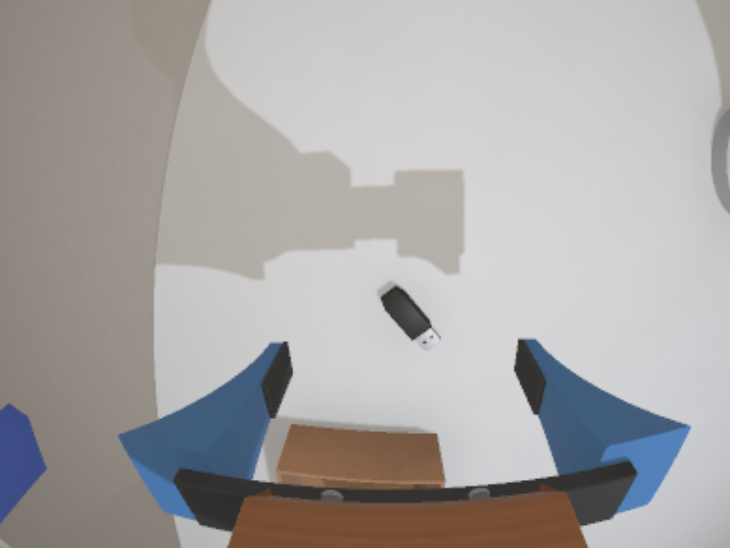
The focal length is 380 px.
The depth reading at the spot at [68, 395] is 128.0 cm.
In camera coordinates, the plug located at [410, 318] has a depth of 21.6 cm.
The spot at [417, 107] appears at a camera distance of 19.2 cm.
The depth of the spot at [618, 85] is 17.6 cm.
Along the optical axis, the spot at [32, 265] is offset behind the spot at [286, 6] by 93.5 cm.
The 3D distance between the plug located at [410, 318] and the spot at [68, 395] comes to 179.3 cm.
